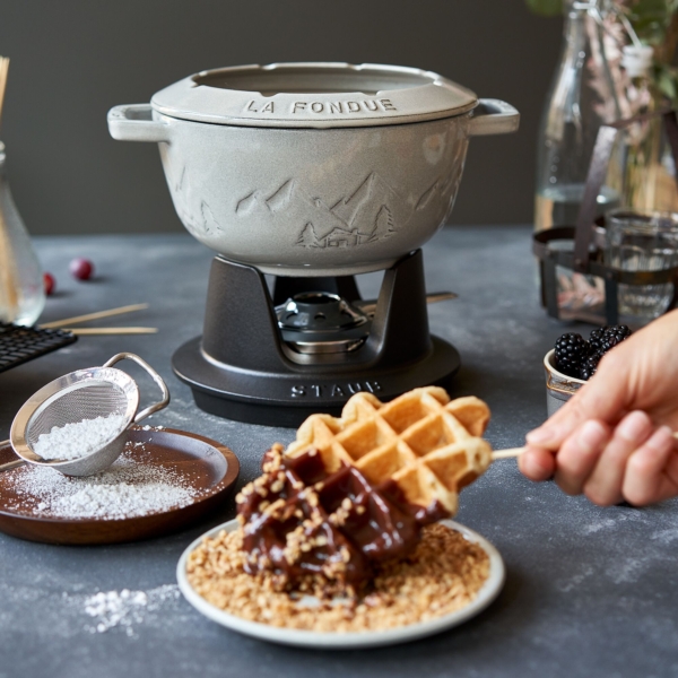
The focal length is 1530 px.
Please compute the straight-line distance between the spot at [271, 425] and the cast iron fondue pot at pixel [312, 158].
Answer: ~18.2 centimetres
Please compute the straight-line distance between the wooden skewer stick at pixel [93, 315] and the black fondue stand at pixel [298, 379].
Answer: ~30.2 centimetres
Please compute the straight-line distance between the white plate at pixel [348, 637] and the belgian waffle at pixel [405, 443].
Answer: ~11.2 centimetres
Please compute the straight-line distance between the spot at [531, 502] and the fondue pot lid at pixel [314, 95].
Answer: ~27.9 centimetres
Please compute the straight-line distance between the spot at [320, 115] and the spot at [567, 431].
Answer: ~25.9 centimetres
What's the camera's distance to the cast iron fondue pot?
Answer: ~92.7 centimetres
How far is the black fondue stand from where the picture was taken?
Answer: ~98.6 centimetres
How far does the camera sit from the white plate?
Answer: ~72.4 centimetres
